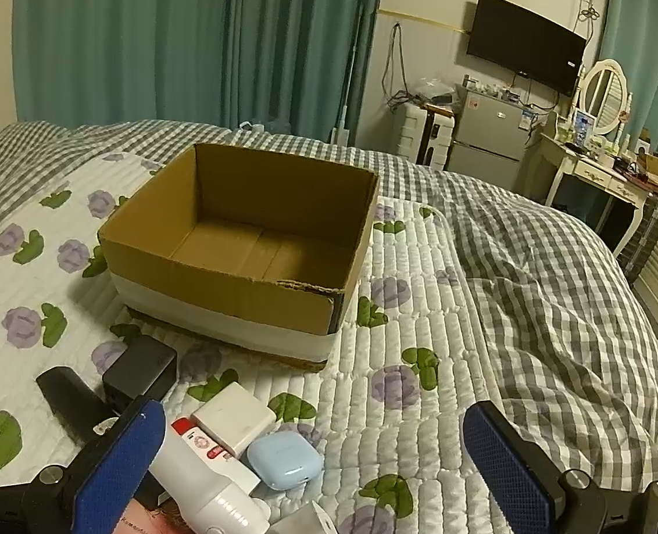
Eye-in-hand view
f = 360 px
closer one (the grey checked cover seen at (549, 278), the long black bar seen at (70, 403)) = long black bar
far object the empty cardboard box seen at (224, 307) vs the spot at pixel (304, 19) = spot at pixel (304, 19)
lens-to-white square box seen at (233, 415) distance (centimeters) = 25.2
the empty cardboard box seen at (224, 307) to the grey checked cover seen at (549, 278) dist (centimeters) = 32.8
